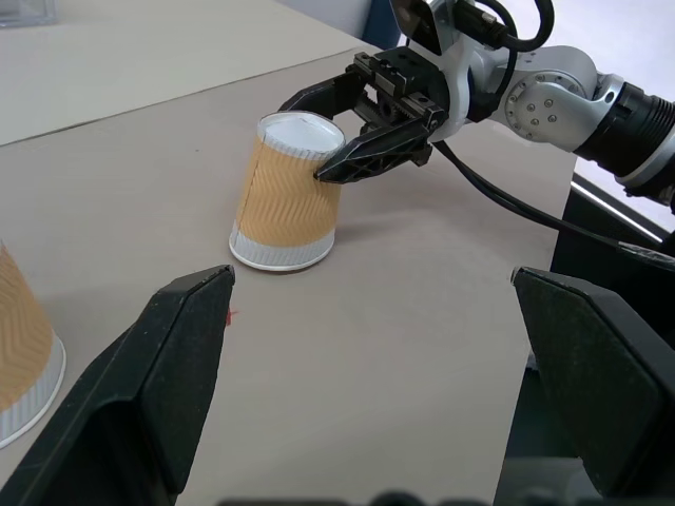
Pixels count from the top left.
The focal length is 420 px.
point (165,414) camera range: 6 centimetres
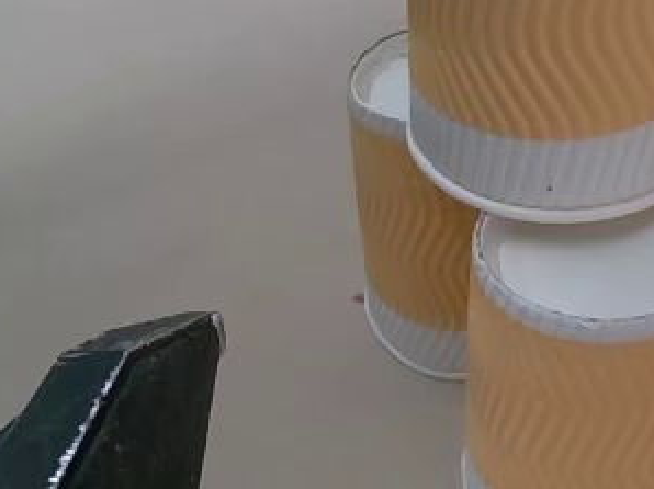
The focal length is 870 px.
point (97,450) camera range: 7 centimetres
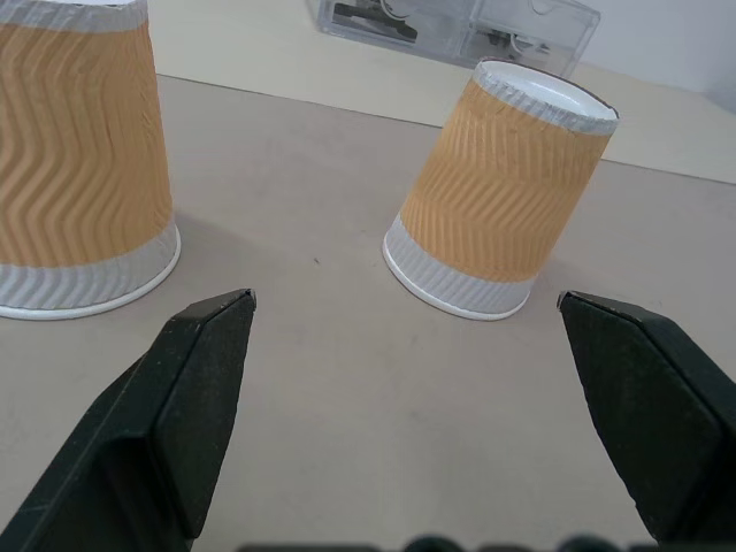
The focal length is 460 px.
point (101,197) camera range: 14 centimetres
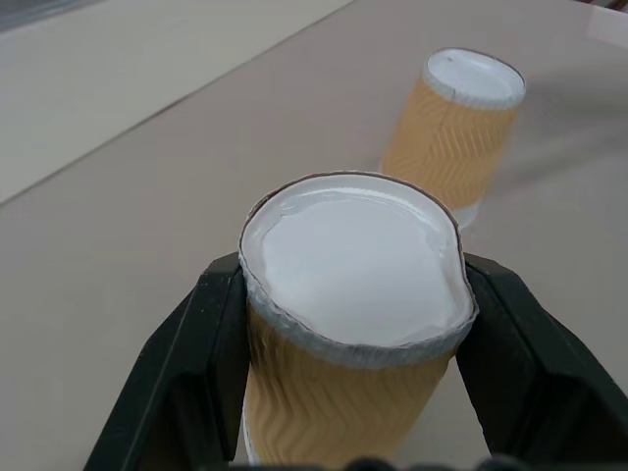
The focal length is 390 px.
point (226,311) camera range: 7 centimetres
